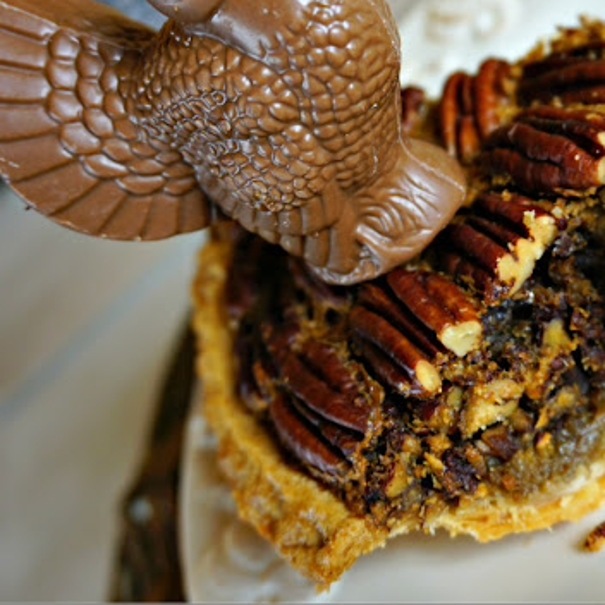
The true width of the pecan half at 310,399 is 1.5 cm.
Seen from the camera, the chocolate turkey figurine at 212,93 lies at a depth of 15.6 cm.
The camera depth at the pecan half at 310,399 is 18.3 cm.
